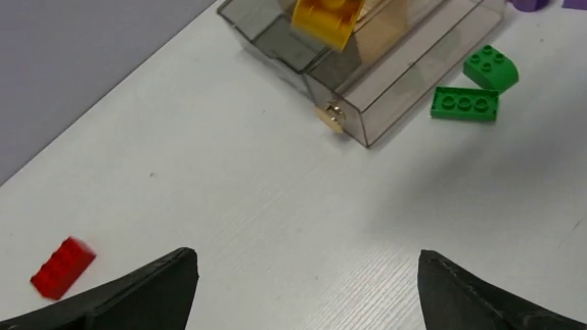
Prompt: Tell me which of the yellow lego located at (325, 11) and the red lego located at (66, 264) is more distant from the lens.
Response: the red lego

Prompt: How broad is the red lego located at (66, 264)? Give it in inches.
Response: 1.4 inches

